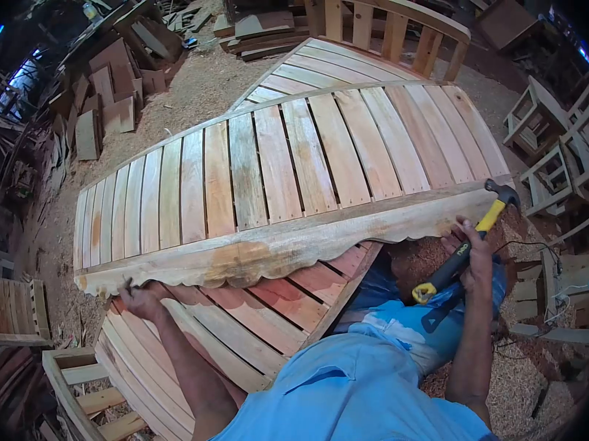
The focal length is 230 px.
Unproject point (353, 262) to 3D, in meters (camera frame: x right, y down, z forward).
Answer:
(0.136, 0.094, 0.496)

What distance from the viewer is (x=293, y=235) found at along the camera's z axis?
47.8cm

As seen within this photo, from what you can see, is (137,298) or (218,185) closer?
(137,298)

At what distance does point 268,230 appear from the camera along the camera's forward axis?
19.24 inches

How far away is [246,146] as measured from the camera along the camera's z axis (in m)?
0.551

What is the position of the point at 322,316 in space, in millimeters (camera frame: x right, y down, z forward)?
(65, 215, 473)

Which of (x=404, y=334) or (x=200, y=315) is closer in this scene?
(x=404, y=334)

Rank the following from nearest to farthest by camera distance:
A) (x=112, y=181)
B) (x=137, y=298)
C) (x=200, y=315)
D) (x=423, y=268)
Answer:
1. (x=137, y=298)
2. (x=200, y=315)
3. (x=112, y=181)
4. (x=423, y=268)

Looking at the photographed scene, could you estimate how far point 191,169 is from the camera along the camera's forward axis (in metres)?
0.562

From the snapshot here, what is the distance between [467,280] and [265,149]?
21.22 inches

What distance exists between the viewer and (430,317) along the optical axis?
412mm

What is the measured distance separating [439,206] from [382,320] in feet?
0.997

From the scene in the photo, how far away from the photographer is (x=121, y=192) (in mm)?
593

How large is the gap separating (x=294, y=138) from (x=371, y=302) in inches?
18.25

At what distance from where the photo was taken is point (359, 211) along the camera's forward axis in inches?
18.40

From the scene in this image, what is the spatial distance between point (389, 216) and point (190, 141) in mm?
581

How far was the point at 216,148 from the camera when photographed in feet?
1.855

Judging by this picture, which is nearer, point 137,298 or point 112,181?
point 137,298

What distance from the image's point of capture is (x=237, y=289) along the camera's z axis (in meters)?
0.511

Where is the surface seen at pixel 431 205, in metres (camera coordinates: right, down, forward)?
(0.314, -0.036, 0.450)

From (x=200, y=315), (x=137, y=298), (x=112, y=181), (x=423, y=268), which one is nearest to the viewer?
(x=137, y=298)

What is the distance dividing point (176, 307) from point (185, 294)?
51mm

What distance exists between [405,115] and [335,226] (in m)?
0.367
